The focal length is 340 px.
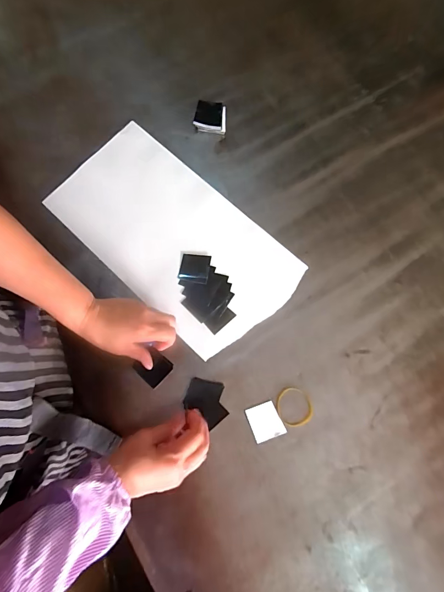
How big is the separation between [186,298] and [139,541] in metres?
0.322

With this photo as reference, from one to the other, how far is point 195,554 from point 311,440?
208mm

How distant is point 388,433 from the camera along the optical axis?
50.4cm

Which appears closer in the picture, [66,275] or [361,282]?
[66,275]

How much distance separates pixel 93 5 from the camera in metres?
0.605

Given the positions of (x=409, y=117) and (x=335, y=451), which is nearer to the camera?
(x=335, y=451)

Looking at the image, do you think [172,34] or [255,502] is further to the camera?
[172,34]

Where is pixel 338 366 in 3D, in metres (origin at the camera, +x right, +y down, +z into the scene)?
(0.163, 0.096, 0.513)

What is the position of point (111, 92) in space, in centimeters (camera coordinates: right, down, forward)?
(-19.7, -36.4, 55.2)

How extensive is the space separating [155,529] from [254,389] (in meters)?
0.219

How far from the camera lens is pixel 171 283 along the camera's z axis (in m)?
0.511

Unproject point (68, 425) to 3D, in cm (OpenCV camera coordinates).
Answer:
(-19.2, 15.6, 41.7)

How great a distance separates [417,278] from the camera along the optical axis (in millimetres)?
539

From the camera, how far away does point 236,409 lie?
49.2 cm

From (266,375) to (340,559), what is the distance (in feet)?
0.785

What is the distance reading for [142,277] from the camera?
0.512 metres

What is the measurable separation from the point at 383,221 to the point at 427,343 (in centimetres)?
19.3

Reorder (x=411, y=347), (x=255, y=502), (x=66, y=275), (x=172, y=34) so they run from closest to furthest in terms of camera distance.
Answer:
(x=66, y=275) < (x=255, y=502) < (x=411, y=347) < (x=172, y=34)

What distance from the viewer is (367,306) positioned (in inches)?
20.79

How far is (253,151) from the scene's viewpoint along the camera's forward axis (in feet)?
1.843

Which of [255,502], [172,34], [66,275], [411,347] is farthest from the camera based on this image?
[172,34]

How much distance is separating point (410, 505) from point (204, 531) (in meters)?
0.270

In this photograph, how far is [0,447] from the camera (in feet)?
0.916
